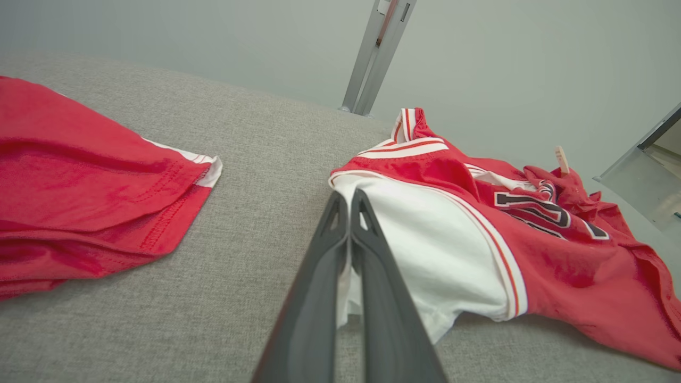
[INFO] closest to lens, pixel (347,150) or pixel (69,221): Pixel (69,221)
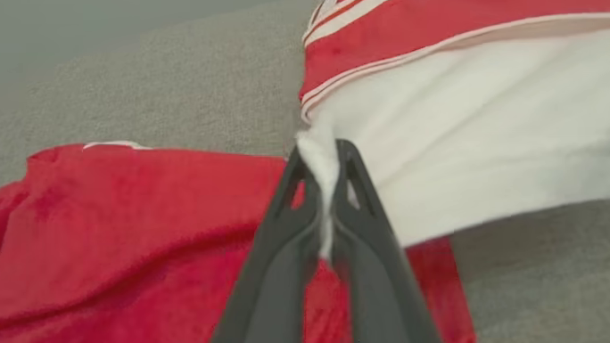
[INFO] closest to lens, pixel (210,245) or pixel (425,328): Pixel (425,328)
